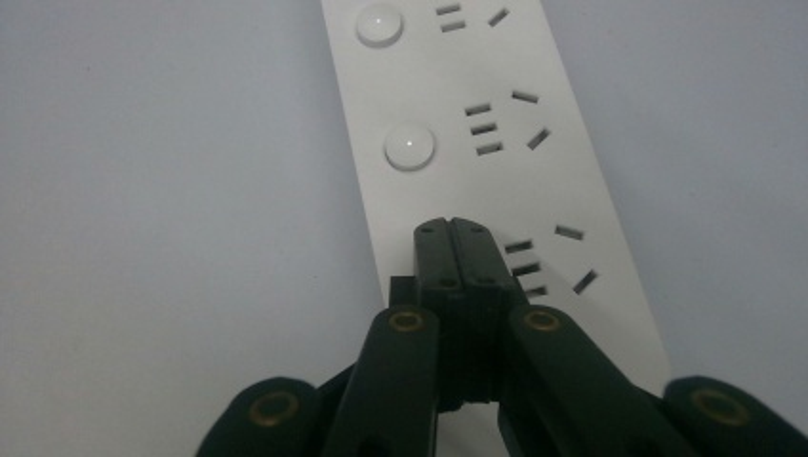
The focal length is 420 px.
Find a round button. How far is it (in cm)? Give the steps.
Position in the image: (380, 23)
Edges: (357, 25), (403, 25)
Size in the image = 403 − 357 = 46 px
Physical size ≈ 1.4 cm
Distance from the camera = focal length × physical size ÷ size in the image = 420 × 1.4 ÷ 46 = 12.8 cm
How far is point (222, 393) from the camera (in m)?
0.14
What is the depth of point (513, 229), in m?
0.11
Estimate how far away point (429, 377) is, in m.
0.06
